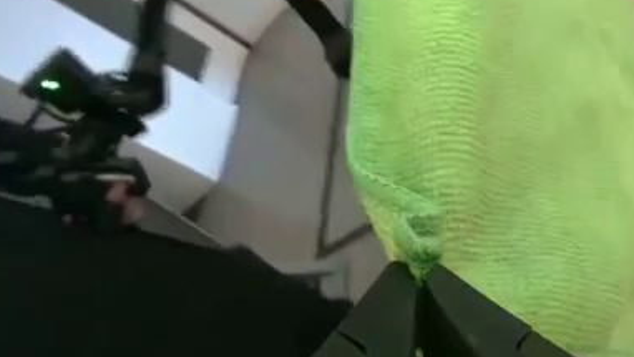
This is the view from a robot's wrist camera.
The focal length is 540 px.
the spot at pixel (312, 178) depth from viewpoint: 3.15 m
farther of the spot at pixel (296, 244) and the spot at pixel (68, 20): The spot at pixel (68, 20)
farther object (the spot at pixel (253, 151) | the spot at pixel (279, 42)): The spot at pixel (279, 42)
the spot at pixel (238, 155)–the spot at pixel (296, 244) distance: 1.62 m
the spot at pixel (224, 55) camera range: 4.97 m
depth to the spot at pixel (238, 155): 4.40 m
straight-line distance the spot at pixel (253, 151) to the spot at pixel (312, 178): 1.12 m
